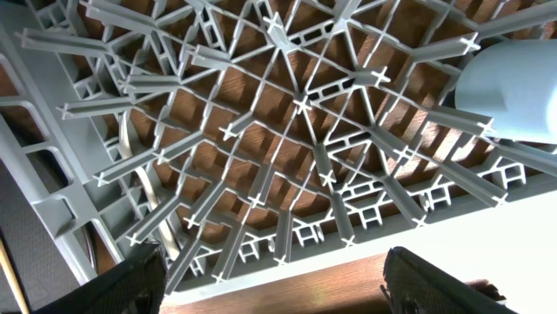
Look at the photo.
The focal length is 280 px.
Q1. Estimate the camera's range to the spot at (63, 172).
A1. Roughly 24.4 cm

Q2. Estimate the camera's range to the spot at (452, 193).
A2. Roughly 27.7 cm

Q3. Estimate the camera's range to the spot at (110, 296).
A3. Roughly 6.3 cm

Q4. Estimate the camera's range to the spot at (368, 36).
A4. Roughly 24.6 cm

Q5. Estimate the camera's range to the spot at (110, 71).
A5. Roughly 26.3 cm

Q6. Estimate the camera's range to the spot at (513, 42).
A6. Roughly 20.5 cm

